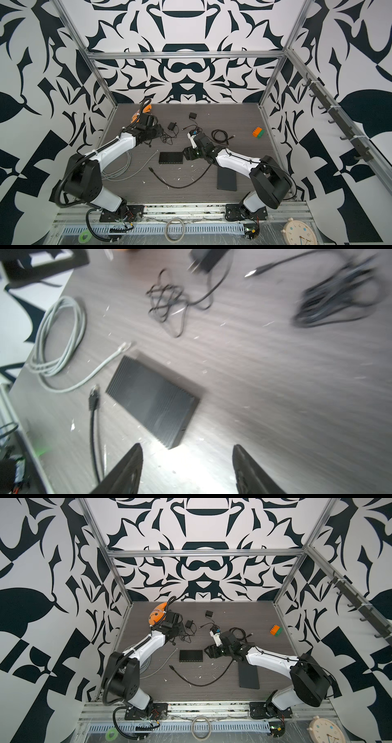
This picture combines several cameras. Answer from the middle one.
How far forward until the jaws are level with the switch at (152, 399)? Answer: 9.1 centimeters
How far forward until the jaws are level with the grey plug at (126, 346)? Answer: 19.8 centimeters
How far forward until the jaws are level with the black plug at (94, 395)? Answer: 15.3 centimeters
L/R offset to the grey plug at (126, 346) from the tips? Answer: Left 11.6 centimeters
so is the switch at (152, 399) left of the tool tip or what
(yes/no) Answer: Yes
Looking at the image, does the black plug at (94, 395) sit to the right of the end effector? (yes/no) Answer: No
